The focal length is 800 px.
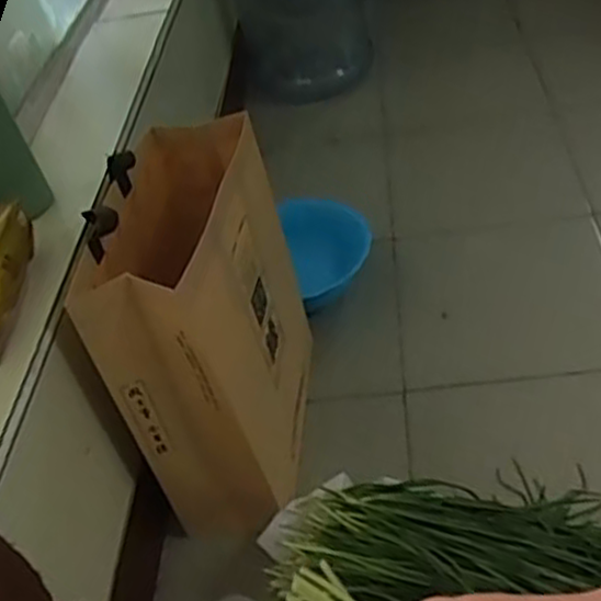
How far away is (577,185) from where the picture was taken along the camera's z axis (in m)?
1.189

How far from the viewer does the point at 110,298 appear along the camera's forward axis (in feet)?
2.296

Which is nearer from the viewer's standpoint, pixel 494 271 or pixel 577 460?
pixel 577 460

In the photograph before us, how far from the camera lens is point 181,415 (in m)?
0.786

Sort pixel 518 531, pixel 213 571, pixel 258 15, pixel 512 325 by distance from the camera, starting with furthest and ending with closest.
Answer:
pixel 258 15 → pixel 512 325 → pixel 213 571 → pixel 518 531

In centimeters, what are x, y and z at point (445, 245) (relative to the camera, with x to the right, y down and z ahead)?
(21.3, -8.1, 116.5)

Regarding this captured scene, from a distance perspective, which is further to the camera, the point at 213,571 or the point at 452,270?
the point at 452,270

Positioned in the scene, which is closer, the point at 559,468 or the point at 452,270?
the point at 559,468

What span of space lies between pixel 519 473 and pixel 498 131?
622 millimetres

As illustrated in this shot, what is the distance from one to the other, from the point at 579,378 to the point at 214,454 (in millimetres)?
450

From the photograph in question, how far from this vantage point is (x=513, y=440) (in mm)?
911

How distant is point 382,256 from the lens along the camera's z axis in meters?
1.174

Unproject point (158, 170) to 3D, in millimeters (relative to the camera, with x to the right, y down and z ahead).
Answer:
(-157, -145, 893)

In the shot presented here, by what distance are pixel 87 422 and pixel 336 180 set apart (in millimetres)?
767

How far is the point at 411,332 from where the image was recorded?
1116 mm

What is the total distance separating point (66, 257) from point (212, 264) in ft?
0.454

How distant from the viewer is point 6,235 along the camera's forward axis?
722 millimetres

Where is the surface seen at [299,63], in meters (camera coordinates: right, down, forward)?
(-0.001, -0.483, 1.611)

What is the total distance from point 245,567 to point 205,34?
94.3 centimetres

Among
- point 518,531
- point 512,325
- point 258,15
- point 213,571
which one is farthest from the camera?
point 258,15

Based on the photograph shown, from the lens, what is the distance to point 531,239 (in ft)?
3.786

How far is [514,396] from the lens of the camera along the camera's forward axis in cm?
95.9

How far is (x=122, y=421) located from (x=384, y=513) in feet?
0.874
